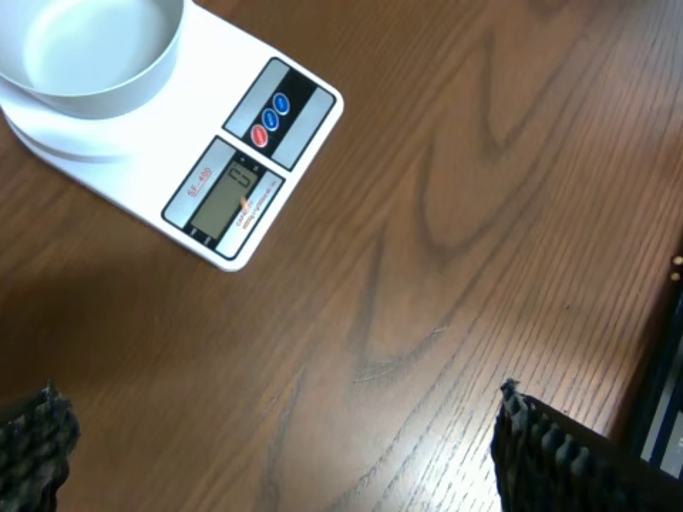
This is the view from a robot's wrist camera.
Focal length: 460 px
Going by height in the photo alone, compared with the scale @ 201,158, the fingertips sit lower.
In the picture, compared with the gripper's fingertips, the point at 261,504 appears lower.
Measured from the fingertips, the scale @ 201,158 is 238 mm away.
